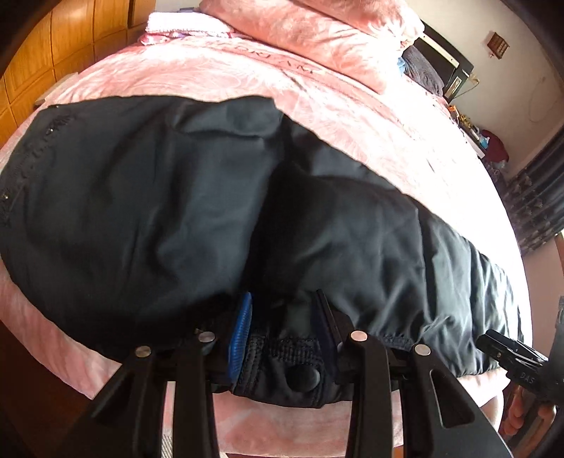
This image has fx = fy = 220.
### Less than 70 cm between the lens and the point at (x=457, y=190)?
Yes

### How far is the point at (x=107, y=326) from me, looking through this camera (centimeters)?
8.8 cm

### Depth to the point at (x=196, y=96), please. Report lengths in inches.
8.8 in

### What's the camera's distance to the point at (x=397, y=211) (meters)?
0.173 m

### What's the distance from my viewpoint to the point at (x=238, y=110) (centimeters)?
15.6 cm

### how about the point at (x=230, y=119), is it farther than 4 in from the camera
Yes

